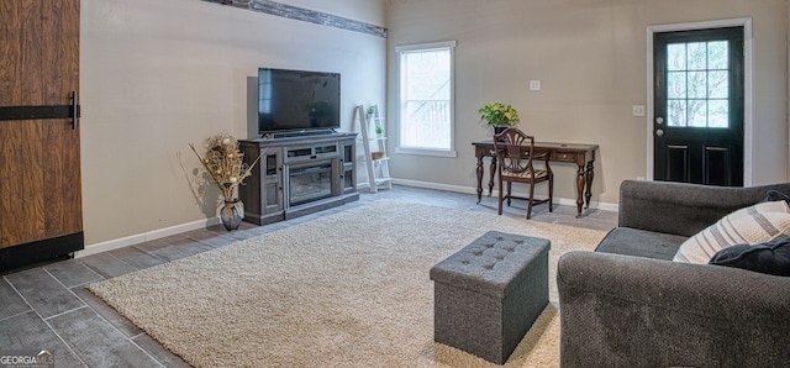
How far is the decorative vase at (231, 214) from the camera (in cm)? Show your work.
Endpoints: (234, 198), (234, 230)
True size ≈ 31.5 cm
Size in pixels = 230 − 198 = 32 px
Focal length ≈ 480 px
Depth = focal length × true size ÷ size in pixels = 480 × 31.5 ÷ 32 = 472.5 cm
